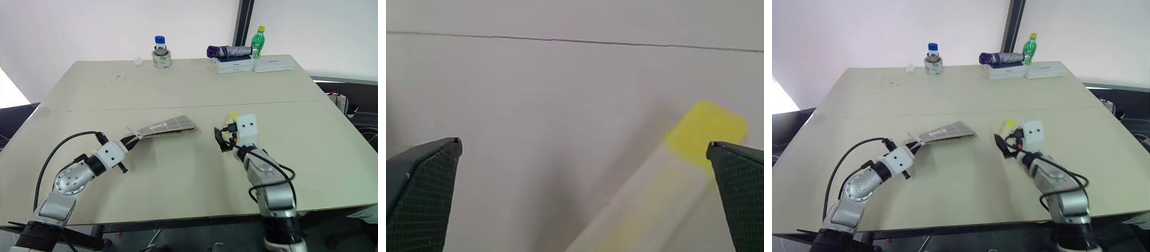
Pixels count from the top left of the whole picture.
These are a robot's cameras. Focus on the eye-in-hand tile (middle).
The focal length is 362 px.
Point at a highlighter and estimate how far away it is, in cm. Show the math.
Position in the image: (643, 217)
Endpoints: (618, 191), (672, 238)
Span in pixels = sqrt((672 - 618)^2 + (238 - 191)^2) = 72 px
True span: about 2.8 cm
Depth = focal length * true span / span in pixels = 362 * 2.8 / 72 = 14.1 cm
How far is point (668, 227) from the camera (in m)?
0.143
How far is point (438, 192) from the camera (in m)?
0.082
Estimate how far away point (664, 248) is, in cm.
13.8
